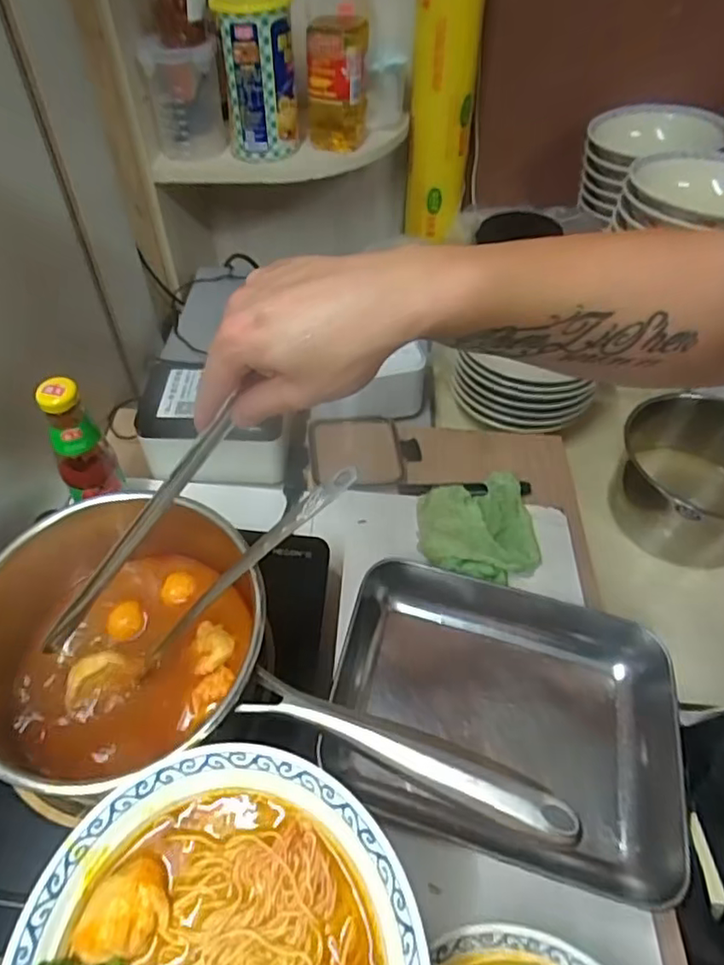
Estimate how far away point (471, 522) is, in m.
0.584
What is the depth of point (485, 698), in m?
0.459
